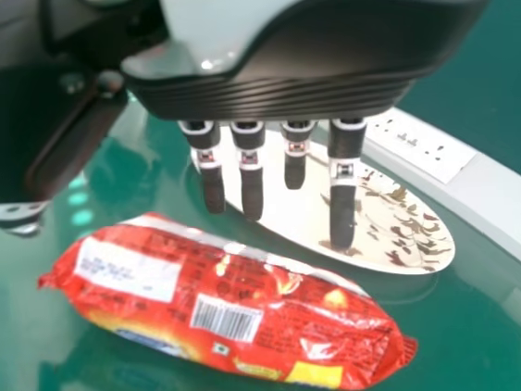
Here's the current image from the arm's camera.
<question>What's the minimum gripper opening that fits around the packet at (228, 309) (centimeters)? Number only.</question>
<answer>5.4</answer>
<question>Depth to the packet at (228, 309), please. In centimeters, please. Number only.</question>
<answer>12.7</answer>
